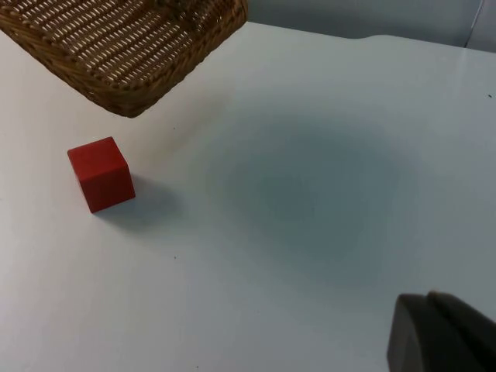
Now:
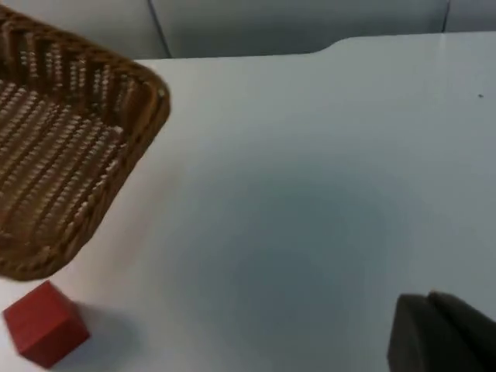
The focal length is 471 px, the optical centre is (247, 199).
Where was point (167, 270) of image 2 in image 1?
[206, 165]
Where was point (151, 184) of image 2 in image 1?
[200, 102]
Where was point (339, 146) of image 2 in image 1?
[368, 106]
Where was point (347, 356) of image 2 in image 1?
[353, 248]
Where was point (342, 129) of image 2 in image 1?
[372, 95]
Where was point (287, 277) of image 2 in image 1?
[310, 187]
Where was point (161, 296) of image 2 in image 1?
[198, 181]
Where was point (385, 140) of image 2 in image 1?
[407, 109]
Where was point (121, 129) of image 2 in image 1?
[198, 33]
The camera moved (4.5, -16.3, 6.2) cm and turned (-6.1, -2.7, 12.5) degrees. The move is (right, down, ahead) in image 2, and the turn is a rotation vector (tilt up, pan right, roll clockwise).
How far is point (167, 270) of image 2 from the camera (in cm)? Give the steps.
Match in image 1: (206, 165)
Lens distortion: small
Without the rotation = (206, 165) rotated by (6.1, 2.7, -12.5) degrees = (216, 122)
Disparity in y = 122 - 270 = -148 px
Pixels from centre = 122 - 199 = -77 px
Depth = (focal length * move down - pixels from centre * move ahead) / disparity = (471 * (-16.3) - (-77) * 6.2) / (-148) = (-7677.3 - (-477.4)) / (-148) = -7199.9 / (-148) = 48.6 cm
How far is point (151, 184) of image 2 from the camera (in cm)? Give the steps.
Match in image 1: (200, 102)
Lens distortion: small
Without the rotation = (200, 102) rotated by (6.1, 2.7, -12.5) degrees = (195, 60)
Disparity in y = 60 - 184 = -124 px
Pixels from centre = 60 - 199 = -139 px
Depth = (focal length * move down - pixels from centre * move ahead) / disparity = (471 * (-16.3) - (-139) * 6.2) / (-124) = (-7677.3 - (-861.8)) / (-124) = -6815.5 / (-124) = 55.0 cm
